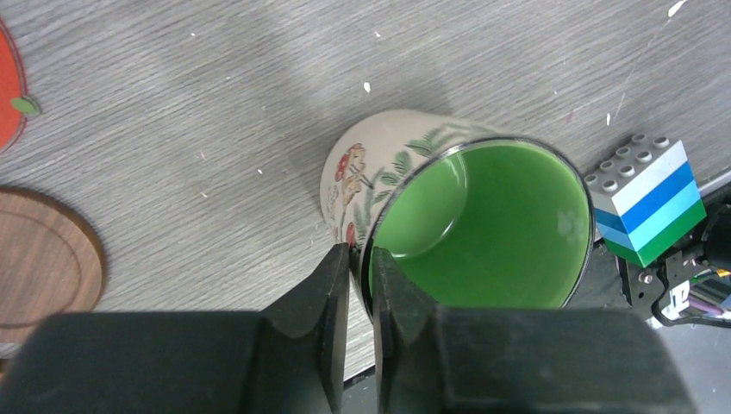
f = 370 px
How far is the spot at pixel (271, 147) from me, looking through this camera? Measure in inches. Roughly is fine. approx. 9 in
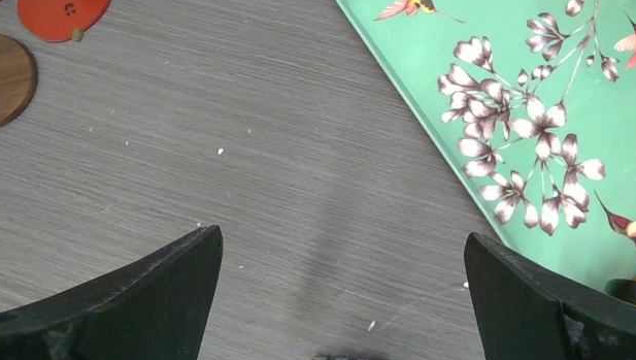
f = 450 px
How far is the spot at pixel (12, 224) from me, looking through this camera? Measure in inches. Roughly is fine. approx. 15 in
